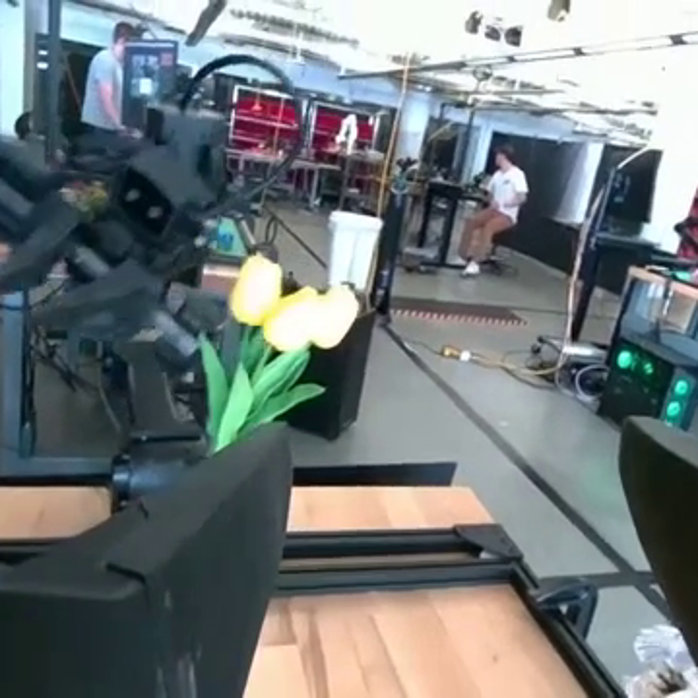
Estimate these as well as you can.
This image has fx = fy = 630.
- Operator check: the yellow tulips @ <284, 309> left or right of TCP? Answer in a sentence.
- That's left.
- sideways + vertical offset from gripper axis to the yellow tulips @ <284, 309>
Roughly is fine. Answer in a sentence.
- You'd move 80mm left and 71mm down.
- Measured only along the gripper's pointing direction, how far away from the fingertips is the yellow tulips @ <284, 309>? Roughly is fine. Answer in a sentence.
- I'd say 314mm.
